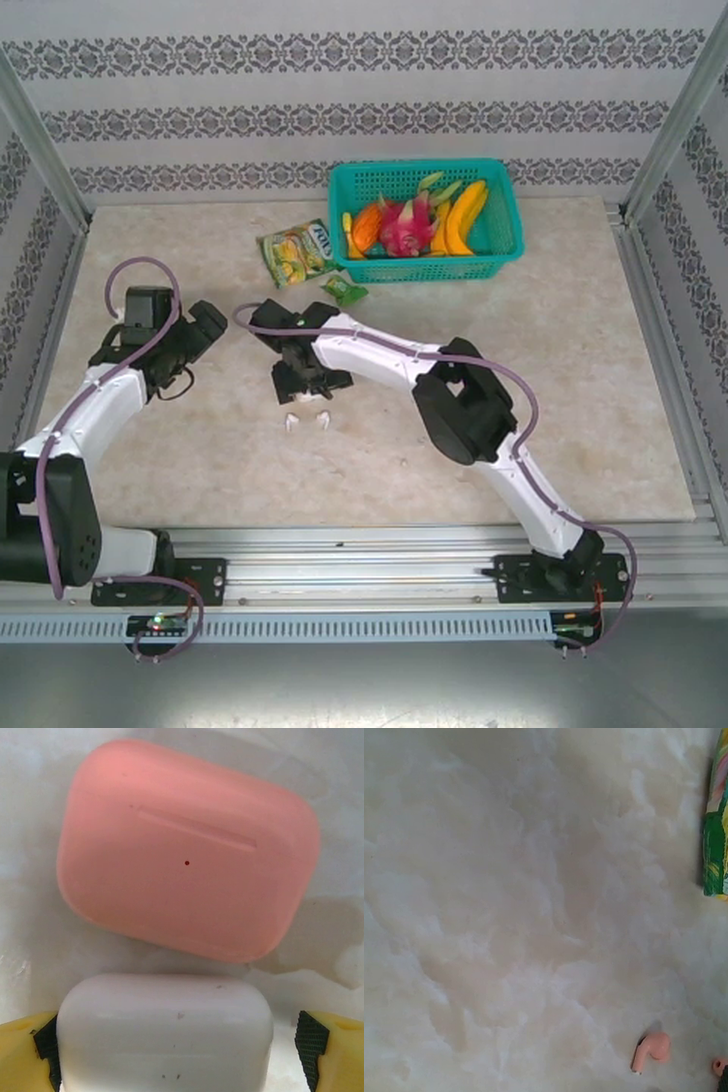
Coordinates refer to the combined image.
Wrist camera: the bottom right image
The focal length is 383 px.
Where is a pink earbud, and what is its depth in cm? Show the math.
Location: (652, 1049)
Endpoints: (636, 1048), (667, 1057)
Size in pixels = √((667 − 636)² + (1057 − 1048)²) = 32 px
Physical size ≈ 2.1 cm
Distance from the camera = focal length × physical size ÷ size in pixels = 383 × 2.1 ÷ 32 = 25.1 cm
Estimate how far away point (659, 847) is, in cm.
27.0
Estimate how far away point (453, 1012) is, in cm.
19.2
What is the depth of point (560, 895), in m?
0.227
